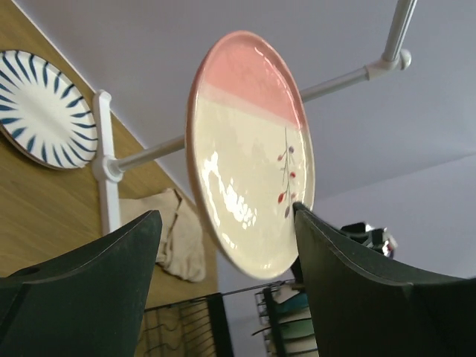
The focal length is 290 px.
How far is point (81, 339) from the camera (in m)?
0.077
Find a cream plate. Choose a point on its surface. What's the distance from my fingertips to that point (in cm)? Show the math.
Where the fingertips would meet: at (227, 218), depth: about 14.9 cm
Cream plate: at (250, 159), depth: about 24.6 cm
Ahead = object depth - fingertip depth = 24.6 - 14.9 = 9.7 cm
Right of the fingertips: about 1.5 cm
Down from the fingertips: about -3.8 cm
Total distance = sqrt(ahead^2 + right^2 + down^2) = sqrt(9.7^2 + 1.5^2 + (-3.8)^2) = 10.5 cm
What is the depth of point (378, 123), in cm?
79.8
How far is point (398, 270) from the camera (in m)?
0.074
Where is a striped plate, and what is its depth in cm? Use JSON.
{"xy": [47, 119], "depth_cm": 47.8}
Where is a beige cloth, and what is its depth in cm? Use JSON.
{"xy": [181, 254], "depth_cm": 72.5}
